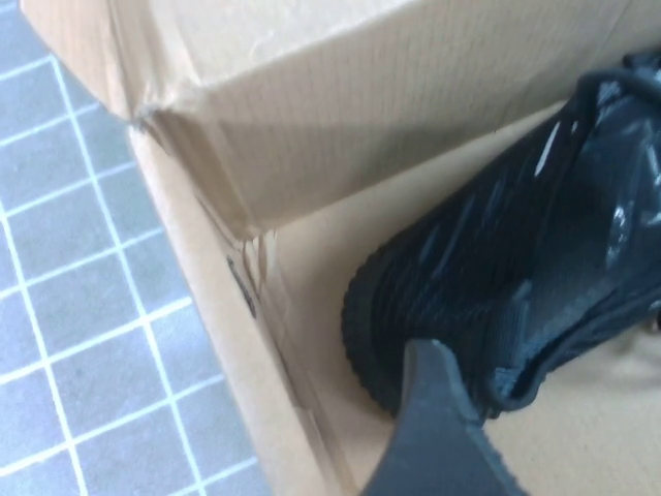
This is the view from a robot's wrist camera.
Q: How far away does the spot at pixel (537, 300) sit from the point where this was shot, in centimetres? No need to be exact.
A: about 21cm
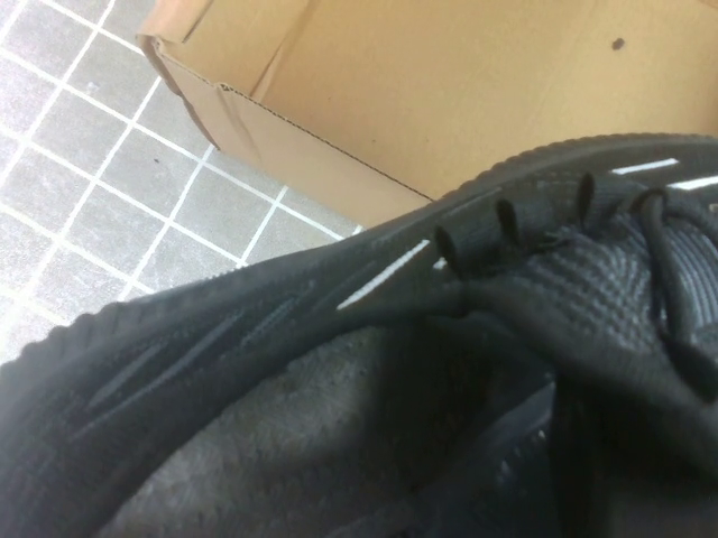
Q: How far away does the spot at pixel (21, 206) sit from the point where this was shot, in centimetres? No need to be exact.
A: about 39cm
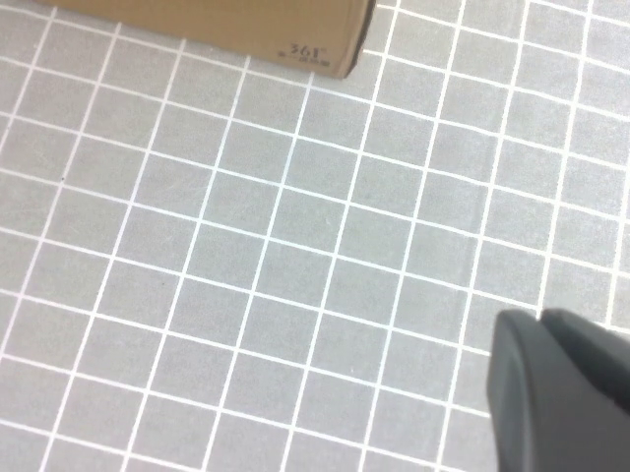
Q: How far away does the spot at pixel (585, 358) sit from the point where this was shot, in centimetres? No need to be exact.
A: about 10cm
